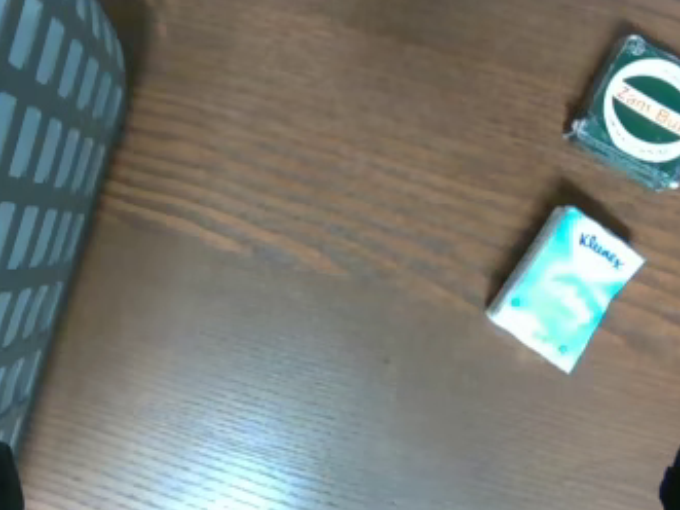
What's the grasp width for the mint wipes pack? 4.9 centimetres
How long is the mint wipes pack at its longest point? 7.2 centimetres
The dark green round-labelled Zam-Buk tin is how far from the camera? 35.8 centimetres
Judging from the image, how far is the dark green round-labelled Zam-Buk tin at pixel (656, 99) from the mint wipes pack at pixel (580, 264)? 10.0 centimetres
Find the depth of the mint wipes pack. 34.8 centimetres
